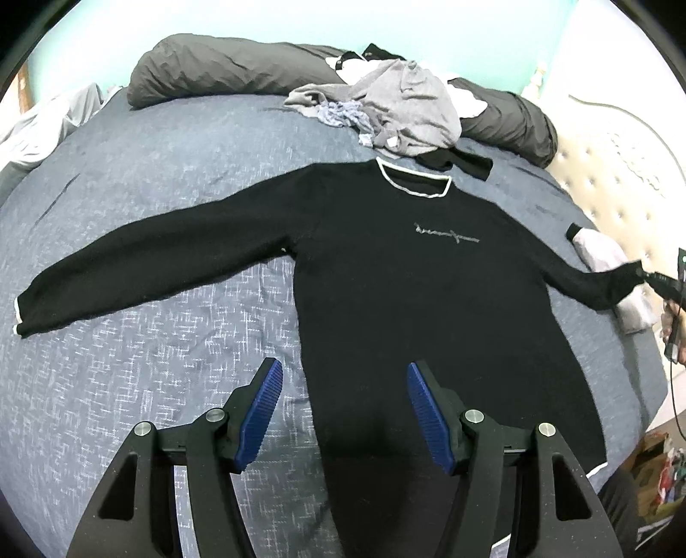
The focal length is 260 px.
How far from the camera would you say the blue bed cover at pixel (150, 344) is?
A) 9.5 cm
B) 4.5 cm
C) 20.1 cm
C) 20.1 cm
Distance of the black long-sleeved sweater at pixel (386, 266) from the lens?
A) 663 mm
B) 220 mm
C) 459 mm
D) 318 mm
D) 318 mm
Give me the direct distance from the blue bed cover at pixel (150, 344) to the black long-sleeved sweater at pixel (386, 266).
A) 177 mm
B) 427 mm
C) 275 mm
C) 275 mm
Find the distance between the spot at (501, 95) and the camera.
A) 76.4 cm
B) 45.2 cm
A) 76.4 cm
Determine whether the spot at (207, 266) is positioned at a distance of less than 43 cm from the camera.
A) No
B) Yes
B) Yes
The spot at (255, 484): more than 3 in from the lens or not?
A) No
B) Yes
B) Yes
